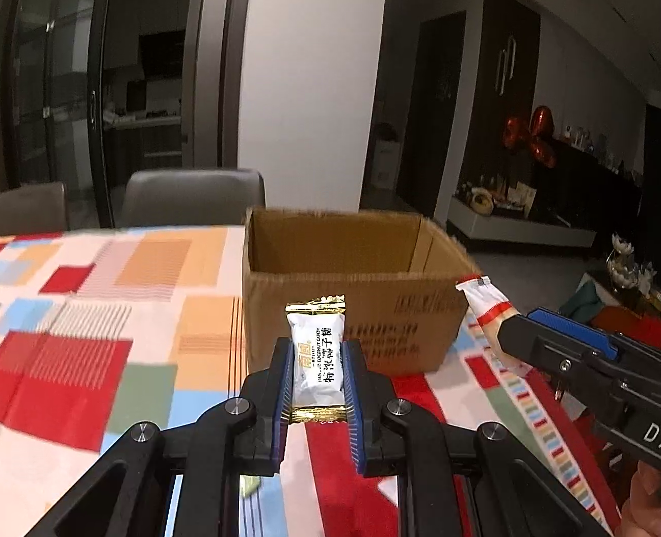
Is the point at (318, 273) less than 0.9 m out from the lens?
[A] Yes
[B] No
A
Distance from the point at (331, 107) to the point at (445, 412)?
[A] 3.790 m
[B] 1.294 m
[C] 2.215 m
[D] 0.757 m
B
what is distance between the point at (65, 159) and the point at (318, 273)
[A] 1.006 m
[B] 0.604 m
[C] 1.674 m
C
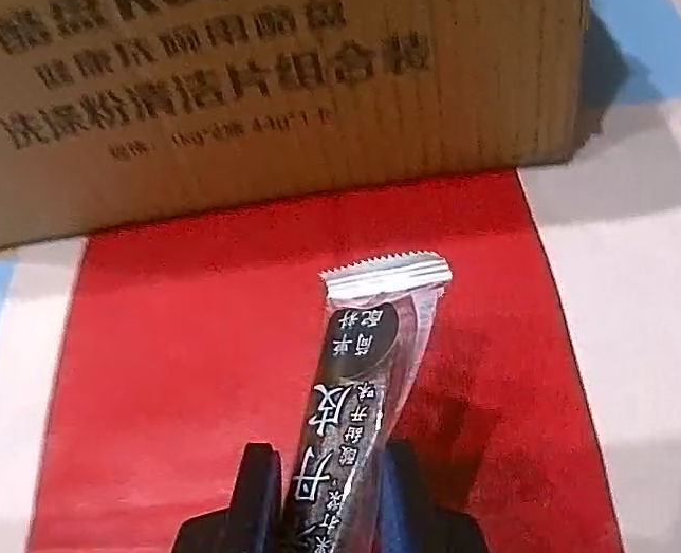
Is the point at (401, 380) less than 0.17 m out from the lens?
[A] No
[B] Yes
B
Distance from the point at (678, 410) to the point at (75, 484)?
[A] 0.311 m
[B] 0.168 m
B
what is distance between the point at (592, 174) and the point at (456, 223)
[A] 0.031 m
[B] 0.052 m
B
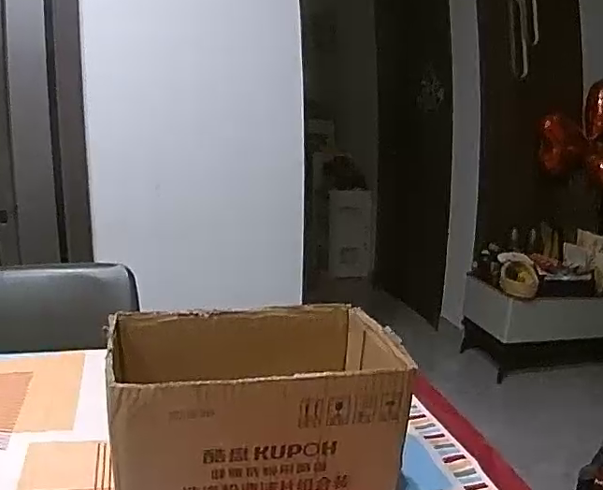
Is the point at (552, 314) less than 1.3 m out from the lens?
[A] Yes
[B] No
B
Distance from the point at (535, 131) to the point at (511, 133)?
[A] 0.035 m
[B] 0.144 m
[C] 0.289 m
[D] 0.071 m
B
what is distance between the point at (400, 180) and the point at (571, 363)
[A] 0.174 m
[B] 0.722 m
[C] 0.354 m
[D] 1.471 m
D
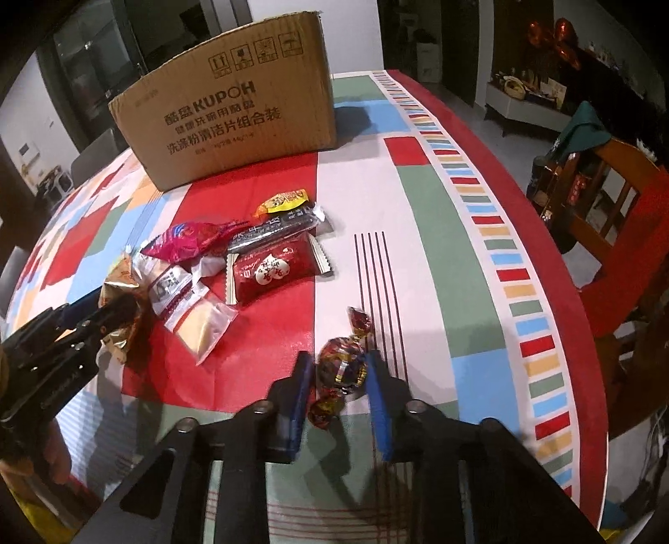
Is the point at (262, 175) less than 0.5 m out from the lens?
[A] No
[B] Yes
B
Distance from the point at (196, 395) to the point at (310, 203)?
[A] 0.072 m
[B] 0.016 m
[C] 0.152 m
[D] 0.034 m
C
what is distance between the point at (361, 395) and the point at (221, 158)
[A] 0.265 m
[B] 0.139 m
A
